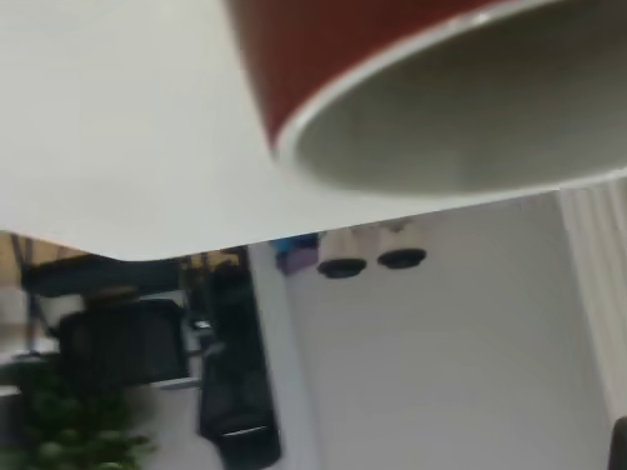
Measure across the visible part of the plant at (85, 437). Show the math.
True size: about 87.7 cm
Edges: (21, 441), (144, 435)
Size in the image = sqrt((144 - 21)^2 + (441 - 435)^2) = 123 px
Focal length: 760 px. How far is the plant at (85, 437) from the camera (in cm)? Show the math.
Distance = focal length * true size / size in the image = 760 * 87.7 / 123 = 541.9 cm
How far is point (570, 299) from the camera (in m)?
1.536
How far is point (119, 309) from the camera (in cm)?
329.7
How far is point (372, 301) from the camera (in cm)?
161.1
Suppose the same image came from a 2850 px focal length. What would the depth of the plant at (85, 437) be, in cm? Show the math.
Distance = focal length * true size / size in the image = 2850 * 87.7 / 123 = 2032.1 cm
